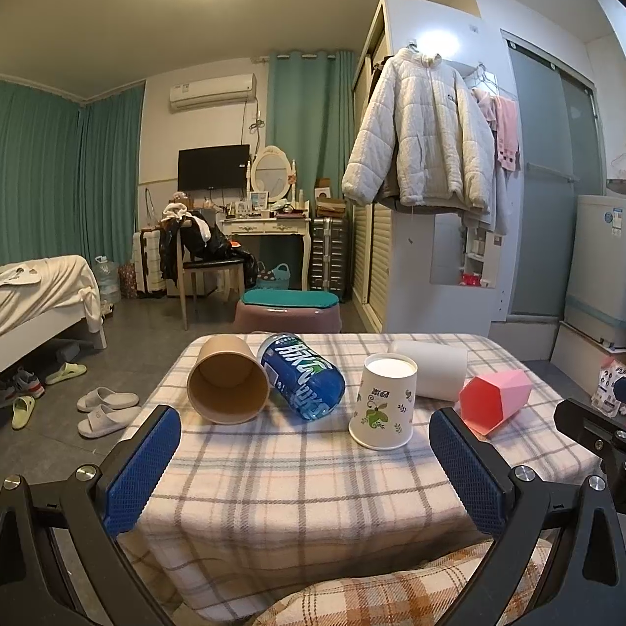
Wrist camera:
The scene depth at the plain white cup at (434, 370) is 333 millimeters.
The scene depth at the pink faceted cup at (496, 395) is 268 millimeters.
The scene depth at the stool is 873 millimeters.
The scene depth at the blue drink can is 304 millimeters.
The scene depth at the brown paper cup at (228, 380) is 379 millimeters.
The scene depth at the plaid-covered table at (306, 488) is 234 millimeters.
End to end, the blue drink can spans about 117 millimeters.
